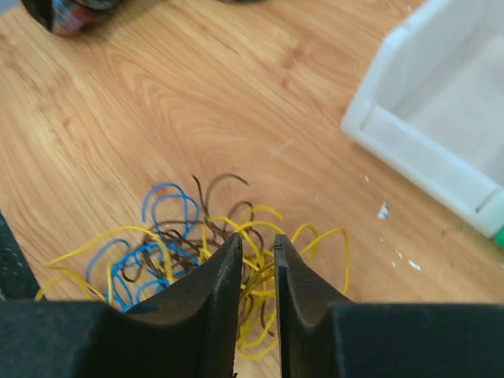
am i left of the white plastic bin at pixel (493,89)
yes

How far must you still advance to be level with the white plastic bin? Give it in centimetres. Number only.
16.6

